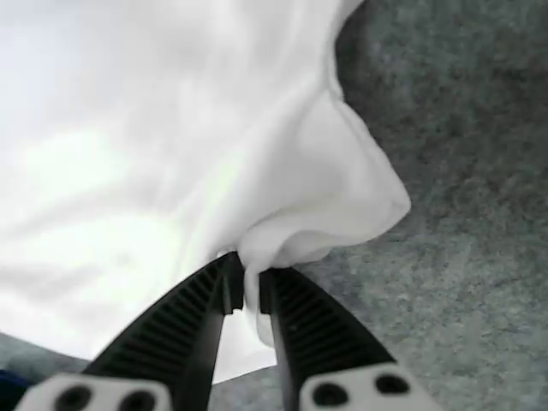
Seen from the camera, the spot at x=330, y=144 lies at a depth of 12.3 centimeters.
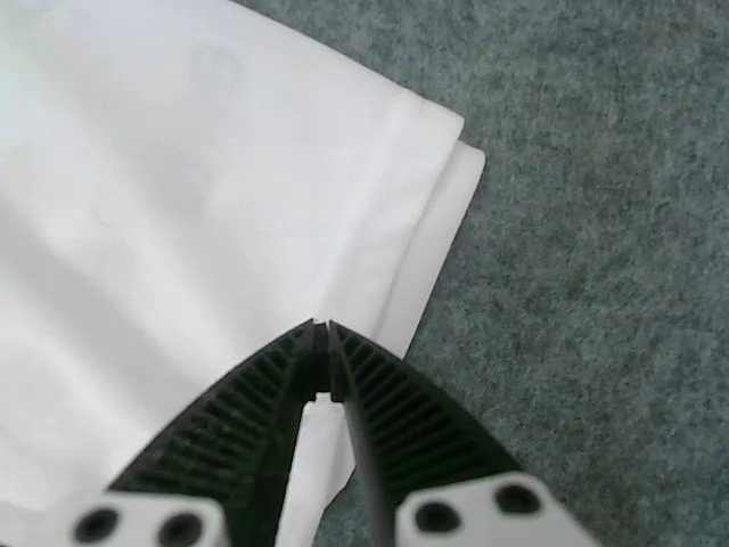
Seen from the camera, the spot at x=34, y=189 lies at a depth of 12.7 centimeters.
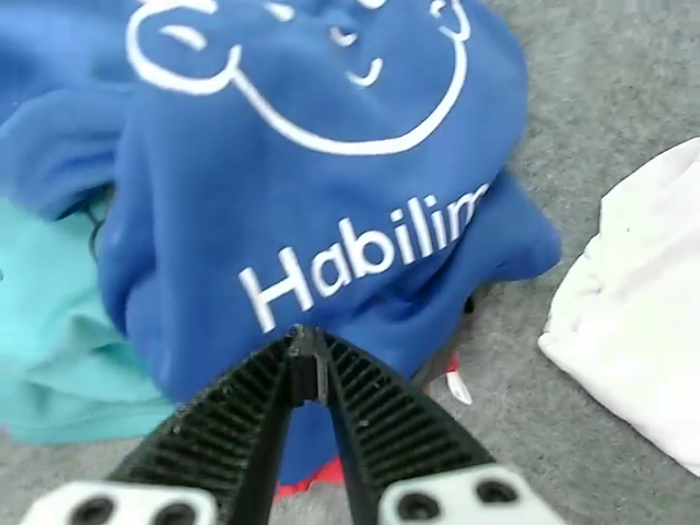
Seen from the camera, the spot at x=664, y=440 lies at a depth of 24.7 centimeters.
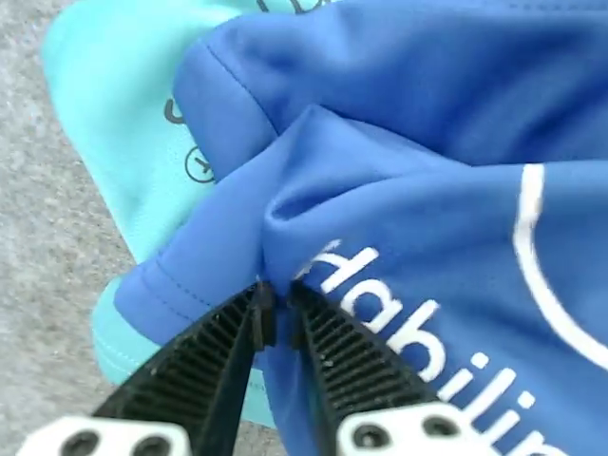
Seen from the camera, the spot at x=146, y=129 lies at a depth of 14.8 centimeters.
